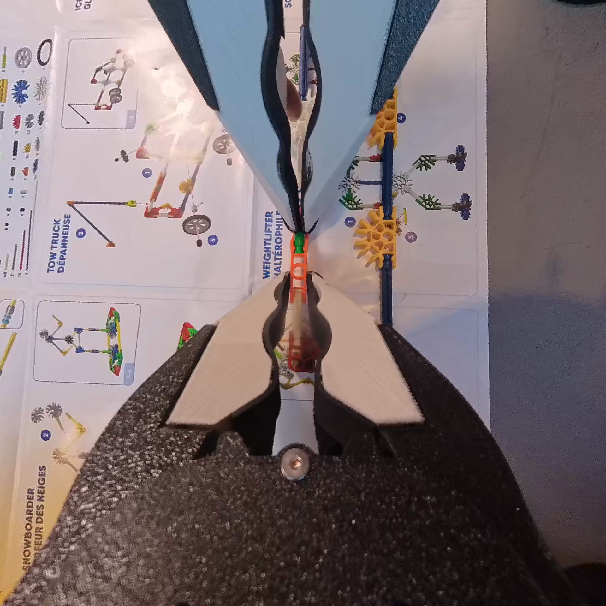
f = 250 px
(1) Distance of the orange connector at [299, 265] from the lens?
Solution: 5.9 in.
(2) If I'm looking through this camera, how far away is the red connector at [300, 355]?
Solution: 5.9 in.
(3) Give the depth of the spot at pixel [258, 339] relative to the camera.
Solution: 3.5 in.
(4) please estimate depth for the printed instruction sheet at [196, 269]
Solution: 6.5 in.
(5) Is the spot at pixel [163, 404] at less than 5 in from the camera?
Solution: Yes.
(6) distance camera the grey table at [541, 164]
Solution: 6.1 in.
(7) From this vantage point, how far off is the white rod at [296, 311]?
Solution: 6.0 in.
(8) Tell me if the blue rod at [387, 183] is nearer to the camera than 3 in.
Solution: No.
